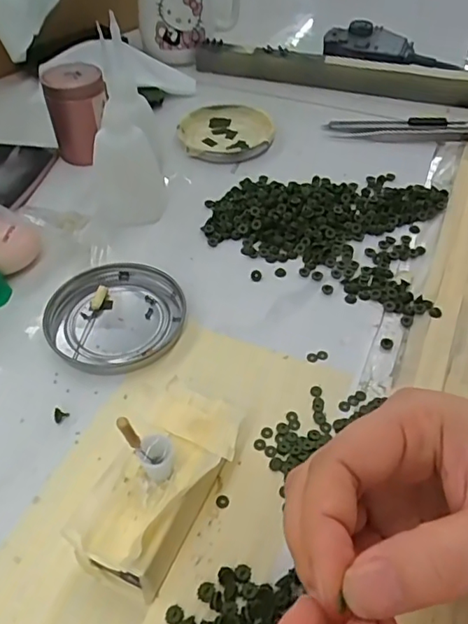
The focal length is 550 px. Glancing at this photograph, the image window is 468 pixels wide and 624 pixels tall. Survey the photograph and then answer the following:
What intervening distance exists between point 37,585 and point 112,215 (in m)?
0.24

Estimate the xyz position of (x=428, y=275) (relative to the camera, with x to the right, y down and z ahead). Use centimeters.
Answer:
(12.3, -2.3, 34.3)

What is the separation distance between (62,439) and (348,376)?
0.15 metres

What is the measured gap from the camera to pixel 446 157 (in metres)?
0.44

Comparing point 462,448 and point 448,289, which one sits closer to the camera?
point 462,448

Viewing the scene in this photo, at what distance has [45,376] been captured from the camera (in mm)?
297

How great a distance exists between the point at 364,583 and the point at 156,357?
17.9 centimetres

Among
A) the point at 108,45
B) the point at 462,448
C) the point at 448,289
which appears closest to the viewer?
the point at 462,448

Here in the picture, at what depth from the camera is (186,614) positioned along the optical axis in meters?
0.22

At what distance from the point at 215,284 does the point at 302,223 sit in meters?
0.07

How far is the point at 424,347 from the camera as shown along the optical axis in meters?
0.30

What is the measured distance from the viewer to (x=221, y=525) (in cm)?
24.2

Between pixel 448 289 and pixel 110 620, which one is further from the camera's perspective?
pixel 448 289

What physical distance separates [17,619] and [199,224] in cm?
25.3

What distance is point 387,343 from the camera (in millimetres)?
309

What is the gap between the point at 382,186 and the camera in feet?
1.35

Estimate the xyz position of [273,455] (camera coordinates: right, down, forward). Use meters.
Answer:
(0.019, 0.069, 0.265)

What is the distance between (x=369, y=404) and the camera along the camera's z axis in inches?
11.16

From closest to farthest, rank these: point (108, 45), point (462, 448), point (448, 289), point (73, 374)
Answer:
point (462, 448)
point (73, 374)
point (448, 289)
point (108, 45)

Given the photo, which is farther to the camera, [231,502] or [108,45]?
[108,45]

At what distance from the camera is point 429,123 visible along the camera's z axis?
461 millimetres

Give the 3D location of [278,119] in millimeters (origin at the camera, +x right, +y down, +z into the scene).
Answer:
(39, -168, 476)

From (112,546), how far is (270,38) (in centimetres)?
105.9
